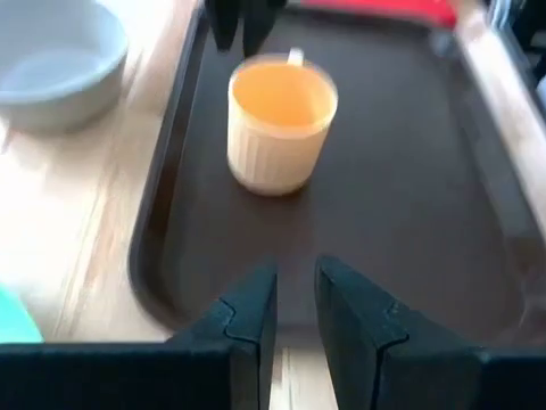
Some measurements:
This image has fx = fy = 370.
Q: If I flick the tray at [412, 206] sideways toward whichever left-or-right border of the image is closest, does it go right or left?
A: Right
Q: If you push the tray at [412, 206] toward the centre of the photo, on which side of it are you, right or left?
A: Right
